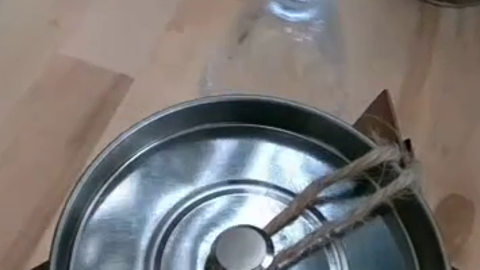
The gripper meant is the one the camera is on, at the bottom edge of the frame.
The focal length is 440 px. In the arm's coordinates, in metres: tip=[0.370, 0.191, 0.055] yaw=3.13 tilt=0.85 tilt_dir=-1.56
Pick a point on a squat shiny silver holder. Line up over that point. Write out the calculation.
Squat shiny silver holder: pixel (235, 219)
Going straight down, the gripper lands at: (245, 268)
Gap right in the image ≈ -0.004 m
Gap up in the image ≈ 0.003 m
Image right, in the arm's axes = (cos(yaw), sin(yaw)) = (cos(3.13), sin(3.13)) = (-1.000, 0.012)
Image up, in the arm's axes = (-sin(yaw), cos(yaw)) = (-0.012, -1.000)
Move = gap right × image right + gap up × image up = -0.004 × (-1.000, 0.012) + 0.003 × (-0.012, -1.000) = (0.004, -0.003) m
Target = tip + move = (0.370, 0.191) + (0.004, -0.003) = (0.374, 0.188) m
Length of the move = √(0.004² + (-0.003)²) = 0.005 m
Lined up before the move (within 0.02 m)? 0.005 < 0.02, so yes
